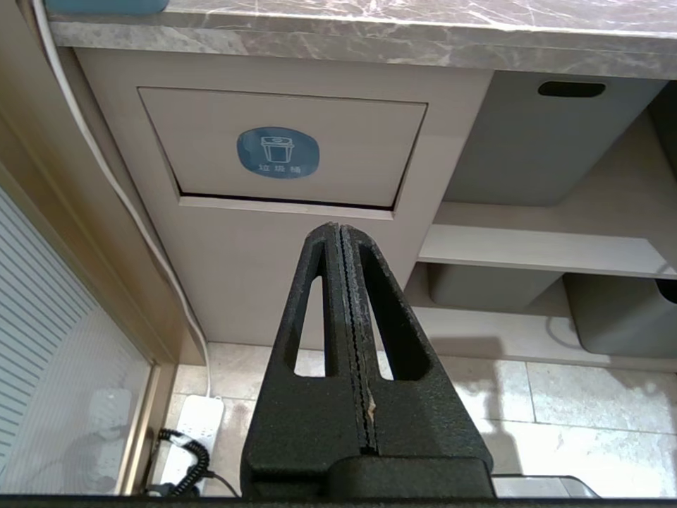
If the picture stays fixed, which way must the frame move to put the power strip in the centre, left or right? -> left
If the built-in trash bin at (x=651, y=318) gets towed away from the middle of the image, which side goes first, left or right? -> right
